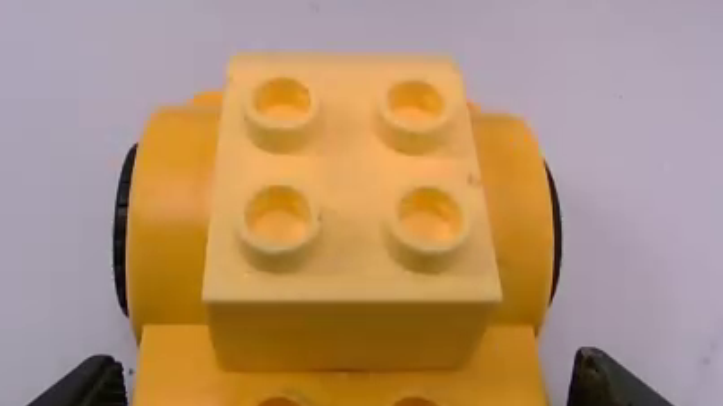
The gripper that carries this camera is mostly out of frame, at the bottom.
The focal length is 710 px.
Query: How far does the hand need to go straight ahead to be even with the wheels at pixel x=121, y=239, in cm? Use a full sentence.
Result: Counting only the direction the gripper points, the wheels at pixel x=121, y=239 is ahead of the jaw tips by 0.6 cm.
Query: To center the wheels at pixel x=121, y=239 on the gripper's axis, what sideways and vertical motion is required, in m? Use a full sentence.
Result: To line the gripper up with the wheels at pixel x=121, y=239 in its own frame, it should move 0.029 m to the left and 0.021 m up.
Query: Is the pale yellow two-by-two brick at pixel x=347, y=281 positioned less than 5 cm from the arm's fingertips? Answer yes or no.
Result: Yes.
